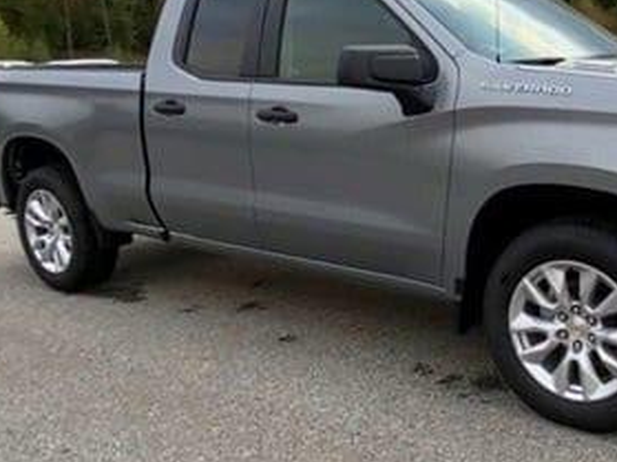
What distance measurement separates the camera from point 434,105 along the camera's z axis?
155 inches

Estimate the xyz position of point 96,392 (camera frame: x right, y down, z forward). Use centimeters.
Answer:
(-95, 73, 450)

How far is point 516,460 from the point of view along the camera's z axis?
3.51 meters

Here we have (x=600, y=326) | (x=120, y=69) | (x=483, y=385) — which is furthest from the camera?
(x=120, y=69)

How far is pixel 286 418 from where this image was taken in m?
4.05

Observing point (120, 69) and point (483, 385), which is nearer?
point (483, 385)

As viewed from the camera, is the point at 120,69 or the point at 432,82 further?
the point at 120,69

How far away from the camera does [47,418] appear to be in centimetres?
423

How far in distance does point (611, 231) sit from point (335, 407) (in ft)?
4.67

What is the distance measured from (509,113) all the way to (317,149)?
1.07 m

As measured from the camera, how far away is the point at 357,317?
17.6 ft

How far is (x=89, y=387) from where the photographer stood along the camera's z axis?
457 cm

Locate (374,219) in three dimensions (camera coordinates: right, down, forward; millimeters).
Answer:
(304, -51, 4291)

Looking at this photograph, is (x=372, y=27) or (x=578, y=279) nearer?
(x=578, y=279)

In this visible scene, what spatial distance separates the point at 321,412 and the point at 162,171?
73.9 inches

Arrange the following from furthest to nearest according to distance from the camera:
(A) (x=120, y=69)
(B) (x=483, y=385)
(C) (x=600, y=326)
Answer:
(A) (x=120, y=69)
(B) (x=483, y=385)
(C) (x=600, y=326)

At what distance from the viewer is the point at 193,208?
5.24 meters

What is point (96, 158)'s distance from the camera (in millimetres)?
5768

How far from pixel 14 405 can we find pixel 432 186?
209 cm

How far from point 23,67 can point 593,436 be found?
4.65 metres

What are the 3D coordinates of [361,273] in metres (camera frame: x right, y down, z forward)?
(0.25, 0.20, 4.47)

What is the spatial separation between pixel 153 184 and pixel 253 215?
803 mm

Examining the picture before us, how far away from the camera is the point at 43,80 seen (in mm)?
6119
